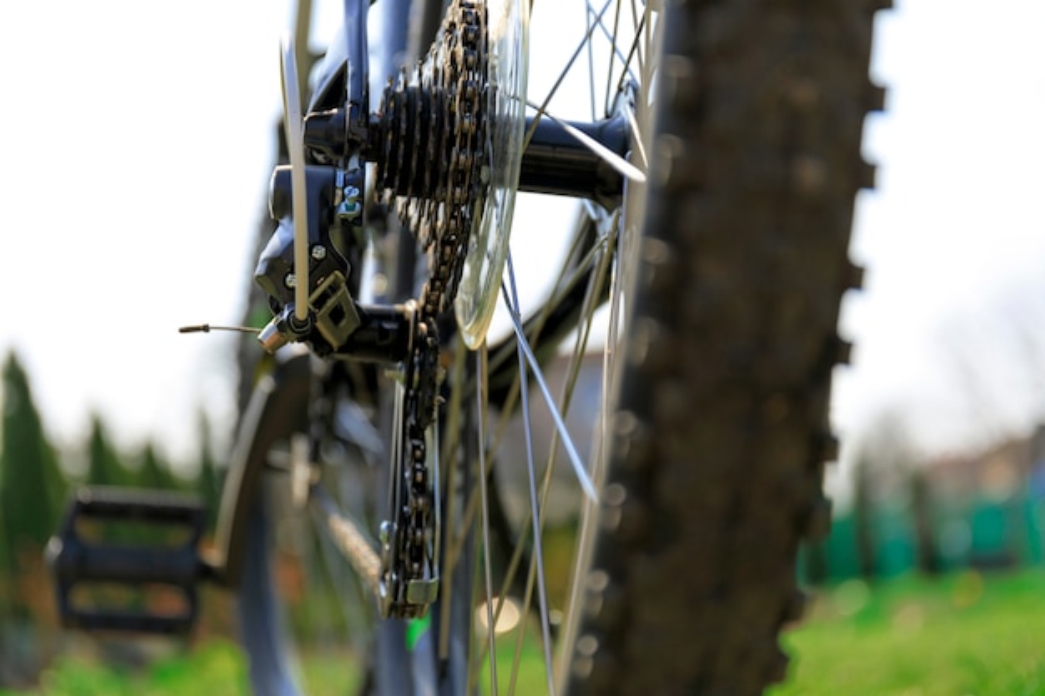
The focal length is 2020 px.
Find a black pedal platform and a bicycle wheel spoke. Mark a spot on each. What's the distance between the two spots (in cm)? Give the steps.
Black pedal platform: at (129, 561), depth ≈ 129.9 cm
Bicycle wheel spoke: at (598, 149), depth ≈ 82.8 cm
Offset in the image plane ≈ 35.9 cm
Depth offset = 129.9 - 82.8 = 47.1 cm
Total distance = √(offset in the image plane² + depth offset²) = √(35.9² + 47.1²) = 59.2 cm
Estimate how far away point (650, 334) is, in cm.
70.2
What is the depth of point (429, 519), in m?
0.922
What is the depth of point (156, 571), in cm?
130.6
